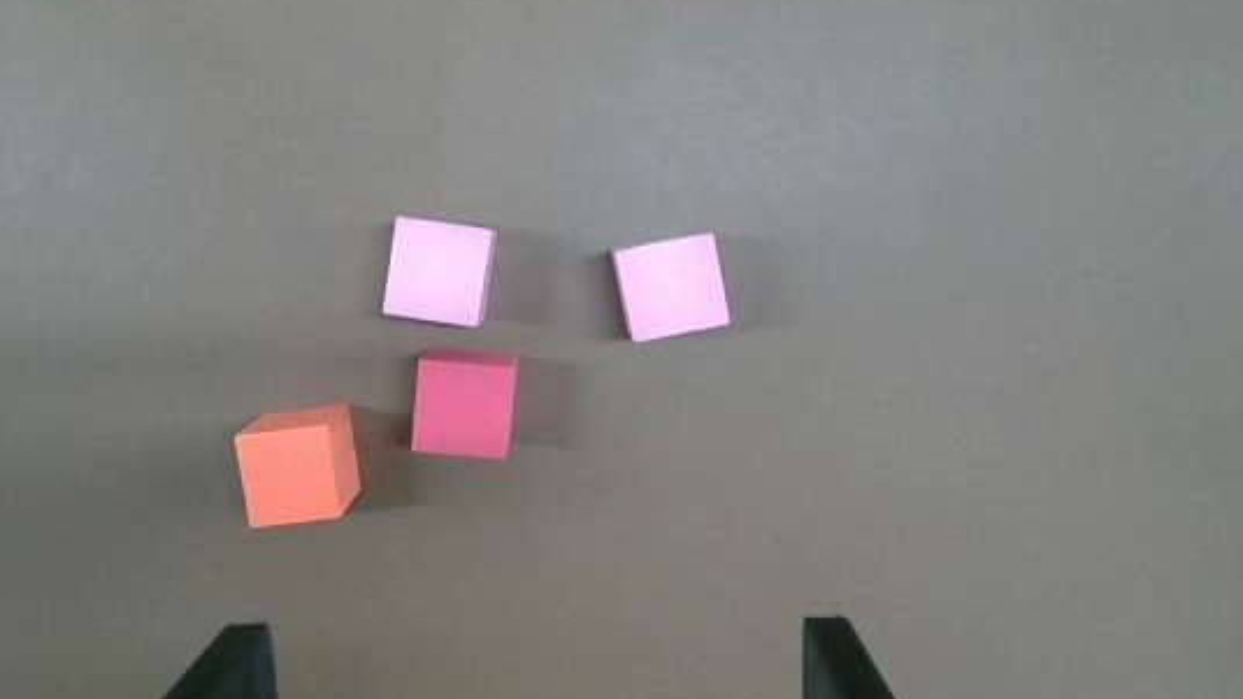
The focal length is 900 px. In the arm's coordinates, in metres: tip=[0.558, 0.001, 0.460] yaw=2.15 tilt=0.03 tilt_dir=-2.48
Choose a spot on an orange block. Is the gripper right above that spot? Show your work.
Orange block: at (300, 467)
Going straight down, the gripper lands at: (580, 334)
Error right in the picture ≈ -0.177 m
Error up in the picture ≈ -0.074 m
Picture right, in the arm's axes = (cos(yaw), sin(yaw)) = (cos(2.15), sin(2.15)) = (-0.547, 0.837)
Picture up, in the arm's axes = (-sin(yaw), cos(yaw)) = (-0.837, -0.547)
Move = error right × picture right + error up × picture up = -0.177 × (-0.547, 0.837) + (-0.074) × (-0.837, -0.547) = (0.159, -0.108) m
New position = tip + move = (0.558, 0.001) + (0.159, -0.108) = (0.717, -0.107) m
Distance to move = √(0.159² + (-0.108)²) = 0.192 m
Lined up (within 0.02 m)? 0.192 ≥ 0.02, so no
